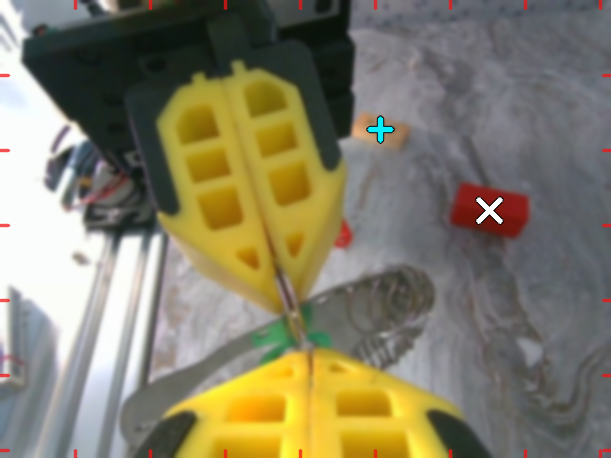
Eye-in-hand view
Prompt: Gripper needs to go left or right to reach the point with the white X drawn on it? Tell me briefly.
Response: My answer: right.

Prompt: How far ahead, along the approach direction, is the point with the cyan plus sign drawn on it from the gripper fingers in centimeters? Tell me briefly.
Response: Approximately 36.2 cm.

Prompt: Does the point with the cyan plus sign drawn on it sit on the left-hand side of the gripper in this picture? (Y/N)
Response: N

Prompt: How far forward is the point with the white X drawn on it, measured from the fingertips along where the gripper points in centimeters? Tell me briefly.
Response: 23.4 cm forward.

